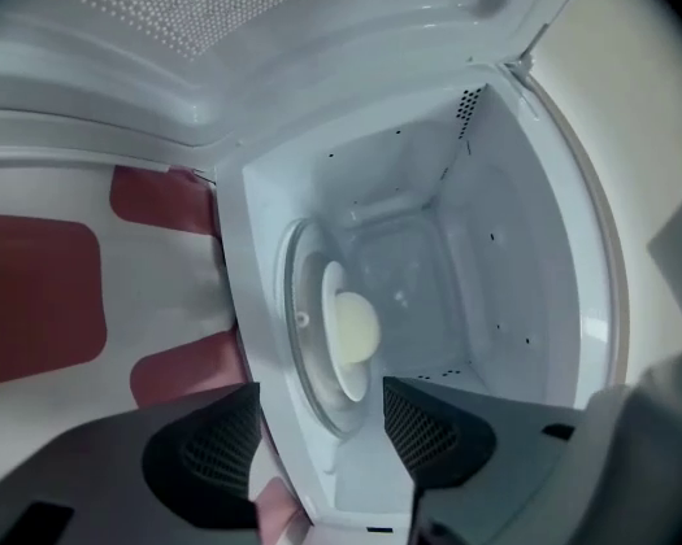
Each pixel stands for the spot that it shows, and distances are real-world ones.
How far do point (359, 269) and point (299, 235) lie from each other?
0.677ft

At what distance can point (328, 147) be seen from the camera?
13.2 cm

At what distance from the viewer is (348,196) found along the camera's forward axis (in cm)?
26.0

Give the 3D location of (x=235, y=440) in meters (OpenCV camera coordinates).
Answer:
(-0.041, 0.068, 0.057)

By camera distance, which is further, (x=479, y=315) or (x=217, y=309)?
(x=479, y=315)

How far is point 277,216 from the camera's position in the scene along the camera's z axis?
150 mm

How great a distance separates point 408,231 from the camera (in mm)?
336

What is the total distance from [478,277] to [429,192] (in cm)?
13.8

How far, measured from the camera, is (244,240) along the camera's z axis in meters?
0.117

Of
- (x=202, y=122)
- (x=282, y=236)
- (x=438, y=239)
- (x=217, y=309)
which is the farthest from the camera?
(x=438, y=239)

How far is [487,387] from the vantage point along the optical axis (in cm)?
22.2

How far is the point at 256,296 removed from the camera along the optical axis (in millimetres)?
114

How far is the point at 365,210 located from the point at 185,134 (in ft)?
0.878

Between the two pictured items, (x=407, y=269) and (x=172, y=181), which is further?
(x=407, y=269)

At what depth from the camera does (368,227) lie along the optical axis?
346 mm

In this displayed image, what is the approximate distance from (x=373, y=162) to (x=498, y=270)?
0.179 m

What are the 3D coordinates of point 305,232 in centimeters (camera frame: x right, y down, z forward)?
(-3.3, -3.8, 18.1)
